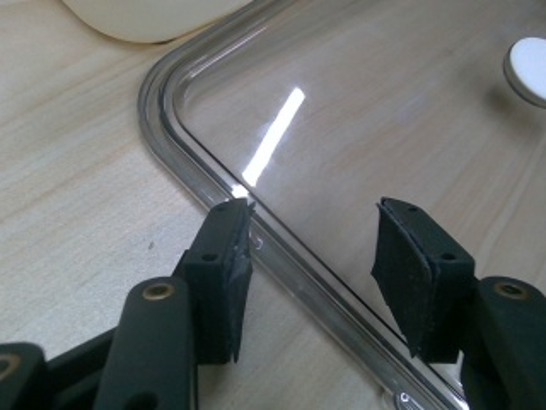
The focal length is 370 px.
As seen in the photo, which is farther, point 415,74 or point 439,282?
point 415,74

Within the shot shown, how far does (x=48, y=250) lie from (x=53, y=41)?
78mm

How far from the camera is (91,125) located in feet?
0.40

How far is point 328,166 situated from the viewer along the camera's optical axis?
138 mm

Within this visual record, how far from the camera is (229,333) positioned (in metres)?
0.07

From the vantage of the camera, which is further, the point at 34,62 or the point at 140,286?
the point at 34,62

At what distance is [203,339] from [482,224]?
0.12 m

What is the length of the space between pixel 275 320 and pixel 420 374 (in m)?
0.04

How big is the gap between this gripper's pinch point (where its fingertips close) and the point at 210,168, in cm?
4.0

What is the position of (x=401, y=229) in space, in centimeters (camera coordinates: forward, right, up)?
(7.9, 2.8, -0.5)

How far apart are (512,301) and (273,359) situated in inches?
2.54

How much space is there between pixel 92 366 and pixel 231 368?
0.148 feet

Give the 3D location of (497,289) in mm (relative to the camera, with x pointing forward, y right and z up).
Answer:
(63, 39, -15)

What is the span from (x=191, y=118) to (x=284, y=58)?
0.05 metres

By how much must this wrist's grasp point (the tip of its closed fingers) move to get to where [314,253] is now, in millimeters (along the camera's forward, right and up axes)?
(7, 2, -8)

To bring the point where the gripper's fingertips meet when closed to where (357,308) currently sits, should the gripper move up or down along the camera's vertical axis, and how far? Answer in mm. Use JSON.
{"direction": "down", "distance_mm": 25}

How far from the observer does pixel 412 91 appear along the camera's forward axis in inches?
6.69

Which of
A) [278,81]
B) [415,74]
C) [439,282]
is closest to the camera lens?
[439,282]

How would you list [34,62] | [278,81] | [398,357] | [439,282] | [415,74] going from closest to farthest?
1. [439,282]
2. [398,357]
3. [34,62]
4. [278,81]
5. [415,74]

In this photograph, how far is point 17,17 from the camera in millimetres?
132

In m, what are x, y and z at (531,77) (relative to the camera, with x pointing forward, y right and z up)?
(0.163, 0.116, 0.057)

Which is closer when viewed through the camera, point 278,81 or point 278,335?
point 278,335

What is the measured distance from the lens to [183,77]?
0.14 meters

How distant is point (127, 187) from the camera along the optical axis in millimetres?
115

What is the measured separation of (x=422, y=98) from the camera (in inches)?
6.67

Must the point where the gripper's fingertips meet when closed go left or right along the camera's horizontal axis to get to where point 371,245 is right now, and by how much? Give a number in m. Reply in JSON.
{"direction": "right", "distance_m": 0.023}

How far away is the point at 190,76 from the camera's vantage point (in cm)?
14.0
